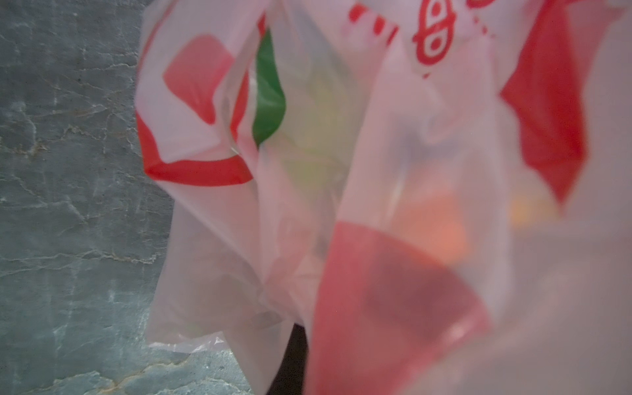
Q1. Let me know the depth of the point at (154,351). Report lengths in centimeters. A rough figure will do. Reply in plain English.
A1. The camera sees the point at (154,351) at a depth of 13 centimeters.

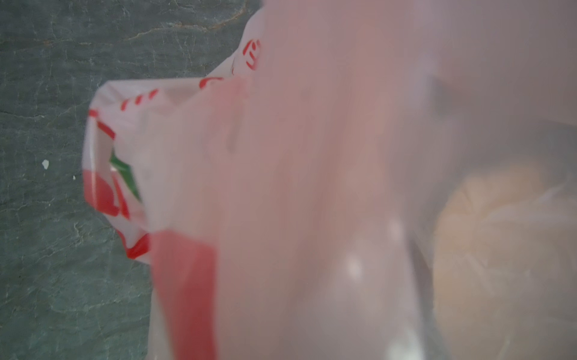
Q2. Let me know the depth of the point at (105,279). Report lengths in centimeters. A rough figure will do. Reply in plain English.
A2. The camera sees the point at (105,279) at a depth of 21 centimeters.

